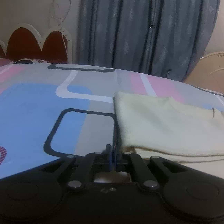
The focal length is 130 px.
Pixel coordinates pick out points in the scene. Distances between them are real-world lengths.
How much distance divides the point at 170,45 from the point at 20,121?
1.27m

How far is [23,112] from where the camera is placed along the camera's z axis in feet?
0.69

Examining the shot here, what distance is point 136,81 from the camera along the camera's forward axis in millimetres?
379

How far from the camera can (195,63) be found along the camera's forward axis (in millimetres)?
1032

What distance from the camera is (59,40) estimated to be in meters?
1.10

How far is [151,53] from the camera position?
1115 millimetres

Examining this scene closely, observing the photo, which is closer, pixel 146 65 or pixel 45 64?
pixel 45 64

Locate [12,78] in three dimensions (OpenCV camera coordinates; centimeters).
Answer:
(-32.5, -11.4, 31.6)

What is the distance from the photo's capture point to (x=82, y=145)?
174 mm

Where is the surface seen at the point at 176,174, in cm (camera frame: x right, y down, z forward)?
(3.9, 3.8, 6.5)

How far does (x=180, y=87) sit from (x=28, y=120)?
0.45 meters

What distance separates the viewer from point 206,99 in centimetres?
35.6

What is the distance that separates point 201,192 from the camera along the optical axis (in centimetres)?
4.3

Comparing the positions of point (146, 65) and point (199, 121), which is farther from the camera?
point (146, 65)

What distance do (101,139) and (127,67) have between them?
3.784ft

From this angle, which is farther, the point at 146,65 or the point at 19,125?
the point at 146,65

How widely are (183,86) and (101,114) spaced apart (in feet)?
1.14
